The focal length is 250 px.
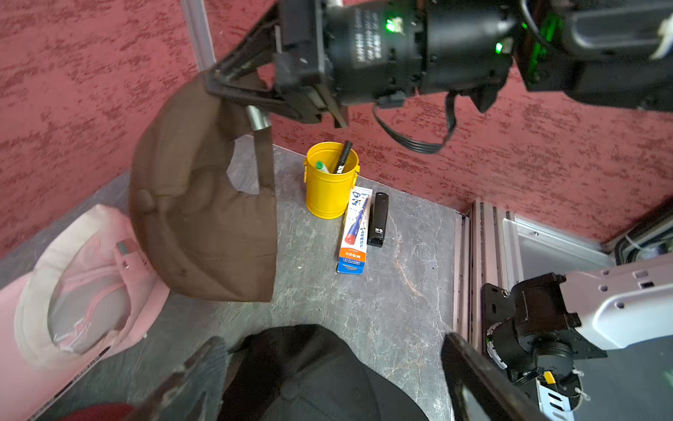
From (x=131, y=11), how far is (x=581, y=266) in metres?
0.988

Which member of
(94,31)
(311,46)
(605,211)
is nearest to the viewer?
(311,46)

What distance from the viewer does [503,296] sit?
1.453 ft

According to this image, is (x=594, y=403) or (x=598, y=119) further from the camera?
(x=598, y=119)

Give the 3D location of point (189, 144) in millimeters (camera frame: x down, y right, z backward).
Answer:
(-48, -114, -190)

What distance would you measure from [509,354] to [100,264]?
2.017 ft

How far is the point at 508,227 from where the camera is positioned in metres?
0.558

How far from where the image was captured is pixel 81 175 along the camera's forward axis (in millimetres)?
451

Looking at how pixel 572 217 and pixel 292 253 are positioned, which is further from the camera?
pixel 572 217

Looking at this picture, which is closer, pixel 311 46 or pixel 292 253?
pixel 311 46

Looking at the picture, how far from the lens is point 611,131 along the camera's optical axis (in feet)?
1.398

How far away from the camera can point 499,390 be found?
0.067m

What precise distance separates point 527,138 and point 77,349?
2.558ft

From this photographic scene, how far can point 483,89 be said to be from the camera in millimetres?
164

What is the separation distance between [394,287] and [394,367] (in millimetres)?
116

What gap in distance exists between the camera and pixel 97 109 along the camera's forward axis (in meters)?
0.440

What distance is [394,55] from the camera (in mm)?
146

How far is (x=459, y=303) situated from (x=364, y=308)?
0.169m

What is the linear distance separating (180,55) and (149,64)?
82 millimetres

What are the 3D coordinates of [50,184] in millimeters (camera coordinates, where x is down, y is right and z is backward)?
(-42, -487, -415)

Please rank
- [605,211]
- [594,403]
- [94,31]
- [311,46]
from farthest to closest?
[605,211], [94,31], [594,403], [311,46]

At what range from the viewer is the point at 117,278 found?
0.375m

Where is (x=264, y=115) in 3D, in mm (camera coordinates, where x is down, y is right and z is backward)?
(-73, -60, -203)
